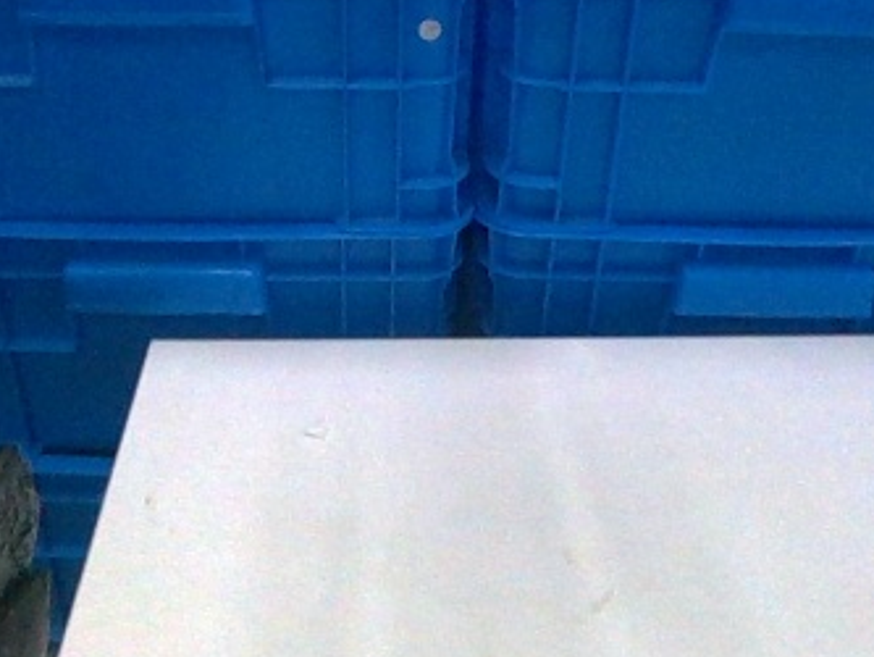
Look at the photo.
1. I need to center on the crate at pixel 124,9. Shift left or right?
left
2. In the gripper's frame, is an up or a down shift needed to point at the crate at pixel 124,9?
down
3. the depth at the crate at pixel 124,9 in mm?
464 mm
